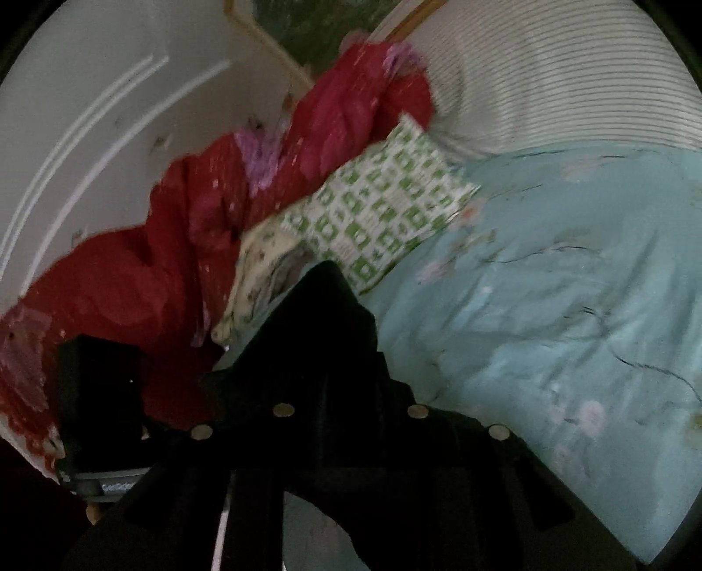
Measured from the camera, the point at (551,180) is 31.9cm away.
Between the light blue flowery bedsheet near (548,285) and the point at (247,186), the distance is 53.0cm.
The estimated depth of the point at (385,150) from the camera is 48.1cm.
Measured in 3D, the distance from the point at (151,258) to the point at (467,320) is 53.3cm.
From the look of it, the point at (467,320) is 30.1cm from the camera.
From the camera's viewpoint, the closer of the point at (151,258) and the light blue flowery bedsheet near (548,285) is the light blue flowery bedsheet near (548,285).
